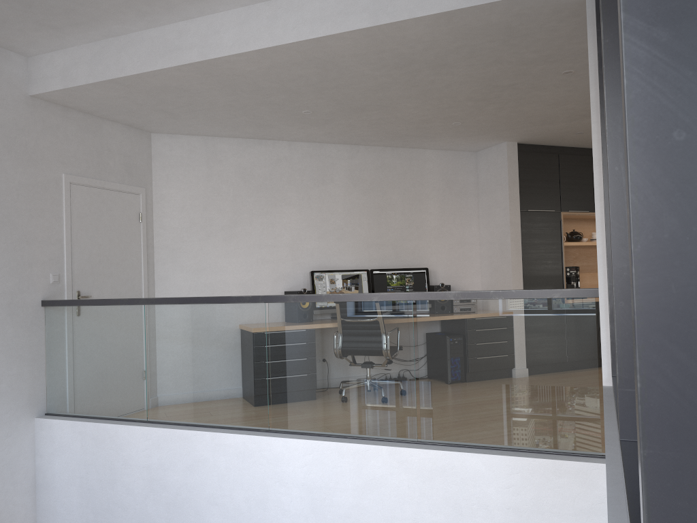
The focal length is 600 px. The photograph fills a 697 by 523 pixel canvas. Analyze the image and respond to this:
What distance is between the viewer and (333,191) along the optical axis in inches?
265

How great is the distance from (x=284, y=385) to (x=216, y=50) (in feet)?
7.44

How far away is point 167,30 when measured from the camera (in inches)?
166

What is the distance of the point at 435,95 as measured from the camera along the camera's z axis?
16.6 ft

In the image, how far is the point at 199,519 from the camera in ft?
13.3

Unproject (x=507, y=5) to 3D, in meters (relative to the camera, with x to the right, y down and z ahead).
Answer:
(0.89, -1.44, 3.39)

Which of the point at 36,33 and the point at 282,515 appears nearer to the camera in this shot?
the point at 282,515

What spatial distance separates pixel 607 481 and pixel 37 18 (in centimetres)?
429

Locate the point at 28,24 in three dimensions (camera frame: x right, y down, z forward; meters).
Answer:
(-2.18, -1.62, 4.13)

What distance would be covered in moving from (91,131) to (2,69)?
0.90m

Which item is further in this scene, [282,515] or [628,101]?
[282,515]

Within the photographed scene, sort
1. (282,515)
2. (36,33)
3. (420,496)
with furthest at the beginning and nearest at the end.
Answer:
1. (36,33)
2. (282,515)
3. (420,496)

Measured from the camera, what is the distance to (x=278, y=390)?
13.0 ft

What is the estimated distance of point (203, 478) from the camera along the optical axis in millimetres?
4044

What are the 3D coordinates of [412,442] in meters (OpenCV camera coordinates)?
(0.38, 1.08, 3.59)

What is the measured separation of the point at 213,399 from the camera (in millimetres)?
4145

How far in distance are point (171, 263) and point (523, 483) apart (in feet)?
13.3

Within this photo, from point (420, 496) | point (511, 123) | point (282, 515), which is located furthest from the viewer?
point (511, 123)

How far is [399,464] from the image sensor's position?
352 centimetres

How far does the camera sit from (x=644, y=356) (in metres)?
0.77

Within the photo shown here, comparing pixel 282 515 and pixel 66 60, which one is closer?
pixel 282 515

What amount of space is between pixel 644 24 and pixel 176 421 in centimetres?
409

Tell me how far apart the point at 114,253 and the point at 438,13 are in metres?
3.59
